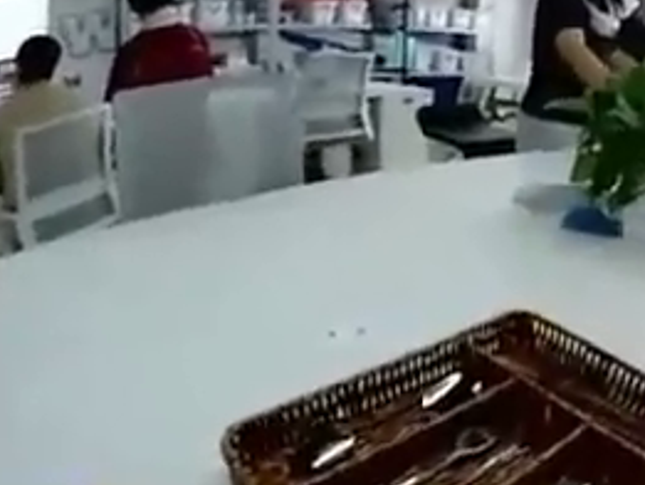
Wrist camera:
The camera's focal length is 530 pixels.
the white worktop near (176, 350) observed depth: 58.6 centimeters
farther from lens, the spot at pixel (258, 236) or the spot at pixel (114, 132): the spot at pixel (114, 132)
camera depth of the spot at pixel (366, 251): 81.9 centimeters
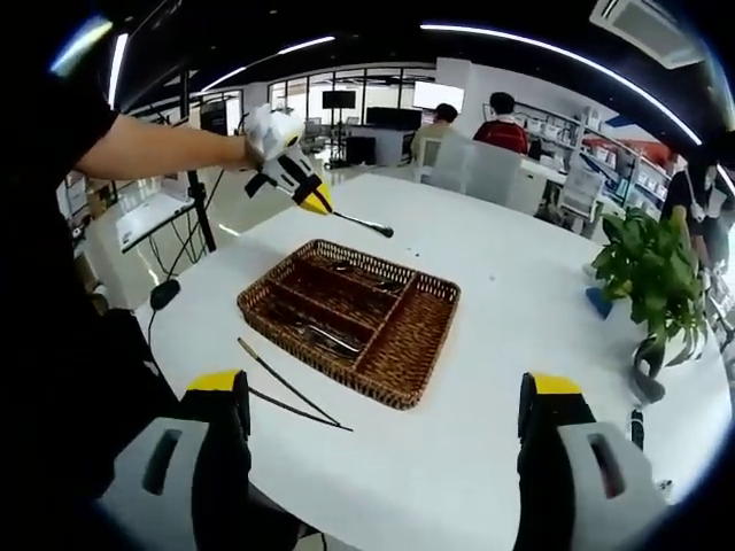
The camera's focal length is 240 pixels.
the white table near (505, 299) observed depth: 52.8 centimeters
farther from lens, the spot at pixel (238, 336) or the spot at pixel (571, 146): the spot at pixel (571, 146)
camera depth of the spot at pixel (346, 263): 54.2 centimeters
